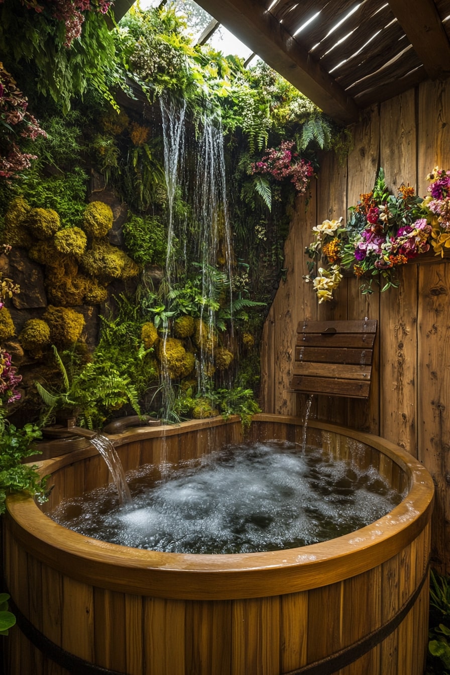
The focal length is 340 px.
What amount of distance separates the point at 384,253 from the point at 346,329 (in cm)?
72

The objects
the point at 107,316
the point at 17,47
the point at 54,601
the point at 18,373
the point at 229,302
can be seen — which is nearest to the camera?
the point at 54,601

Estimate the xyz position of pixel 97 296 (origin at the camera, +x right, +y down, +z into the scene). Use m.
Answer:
(-1.00, -0.33, 2.67)

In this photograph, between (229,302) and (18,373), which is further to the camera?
(229,302)

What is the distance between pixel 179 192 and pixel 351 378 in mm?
2284

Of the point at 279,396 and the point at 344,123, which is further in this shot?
the point at 279,396

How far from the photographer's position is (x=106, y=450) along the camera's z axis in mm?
2271

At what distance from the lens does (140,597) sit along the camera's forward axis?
1.05 meters

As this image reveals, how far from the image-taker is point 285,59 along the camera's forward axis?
215 cm

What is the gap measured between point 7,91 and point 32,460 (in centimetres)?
198

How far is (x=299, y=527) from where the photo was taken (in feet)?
5.89

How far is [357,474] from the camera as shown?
8.25 feet

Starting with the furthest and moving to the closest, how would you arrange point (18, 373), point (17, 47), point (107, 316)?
point (107, 316), point (18, 373), point (17, 47)

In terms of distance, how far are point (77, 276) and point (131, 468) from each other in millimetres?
1509

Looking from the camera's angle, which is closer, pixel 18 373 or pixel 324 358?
pixel 18 373

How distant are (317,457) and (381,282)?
1.54 meters

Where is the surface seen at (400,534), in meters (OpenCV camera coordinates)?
(0.66, 0.75, 1.29)

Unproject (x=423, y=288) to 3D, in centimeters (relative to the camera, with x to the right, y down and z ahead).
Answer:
(145, -36, 248)

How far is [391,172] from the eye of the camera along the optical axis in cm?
267

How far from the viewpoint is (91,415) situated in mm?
2551

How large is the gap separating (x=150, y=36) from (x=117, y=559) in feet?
10.8

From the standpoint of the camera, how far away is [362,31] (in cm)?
209

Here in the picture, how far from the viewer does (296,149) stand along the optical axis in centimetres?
324
